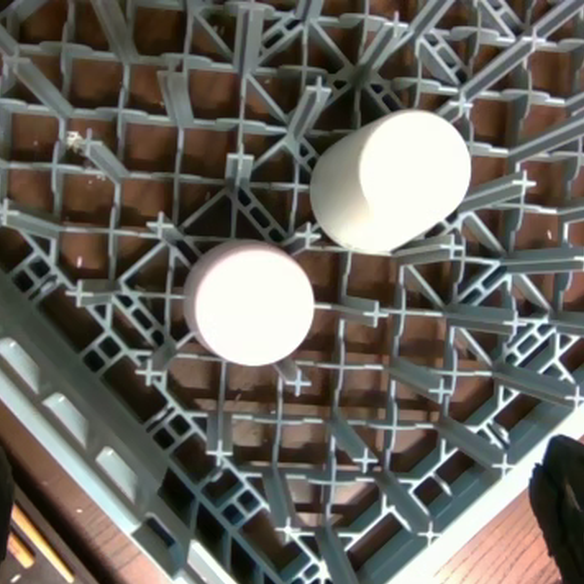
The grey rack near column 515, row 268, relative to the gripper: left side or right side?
Right.
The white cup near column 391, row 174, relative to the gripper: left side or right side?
Right.
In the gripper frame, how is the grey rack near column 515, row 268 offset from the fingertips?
Right 0.162 m, down 0.058 m, forward 0.250 m.
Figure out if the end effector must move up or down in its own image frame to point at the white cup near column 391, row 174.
Up.
